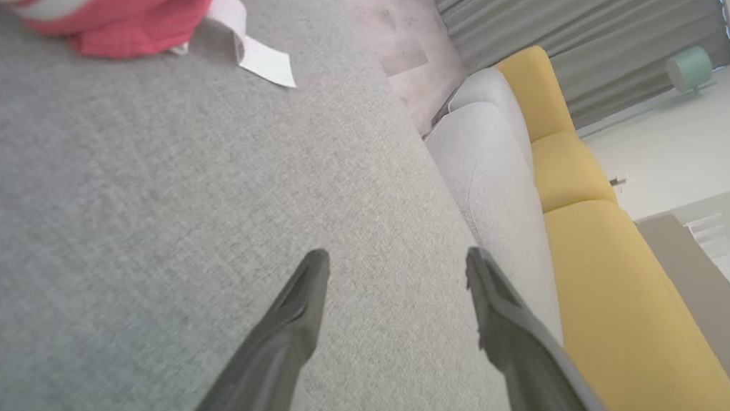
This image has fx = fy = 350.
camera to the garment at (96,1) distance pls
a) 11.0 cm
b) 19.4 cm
a
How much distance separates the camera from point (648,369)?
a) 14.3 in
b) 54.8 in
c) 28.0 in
c
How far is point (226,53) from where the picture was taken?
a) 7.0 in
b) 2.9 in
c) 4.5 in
a
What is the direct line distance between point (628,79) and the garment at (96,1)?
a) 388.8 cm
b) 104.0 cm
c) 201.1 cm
a
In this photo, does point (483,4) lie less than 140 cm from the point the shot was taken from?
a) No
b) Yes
a
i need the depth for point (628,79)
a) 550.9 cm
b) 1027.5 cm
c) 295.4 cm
c
